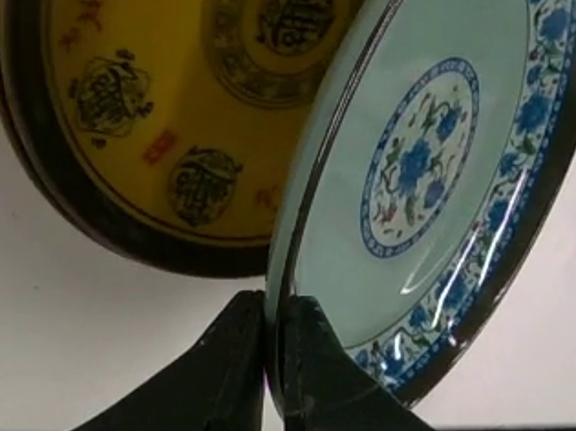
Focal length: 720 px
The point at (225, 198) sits 21 cm from the camera.
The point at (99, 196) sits 18 cm from the camera.
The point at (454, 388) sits 38 cm from the camera.
